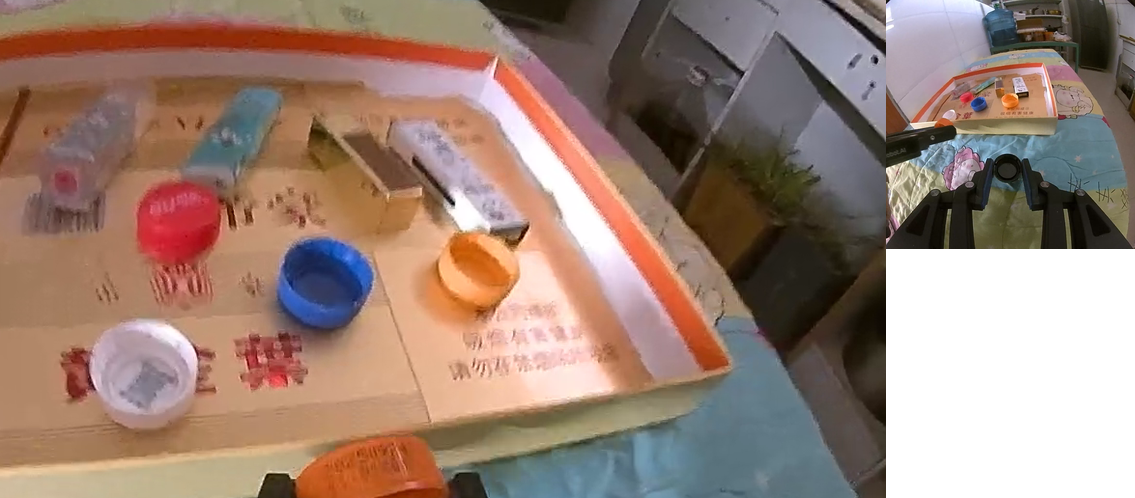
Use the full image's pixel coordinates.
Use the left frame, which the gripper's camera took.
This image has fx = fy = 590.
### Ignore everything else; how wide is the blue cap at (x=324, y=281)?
0.030 m

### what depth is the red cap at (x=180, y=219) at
0.187 m

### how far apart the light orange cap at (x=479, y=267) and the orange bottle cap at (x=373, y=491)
0.137 m

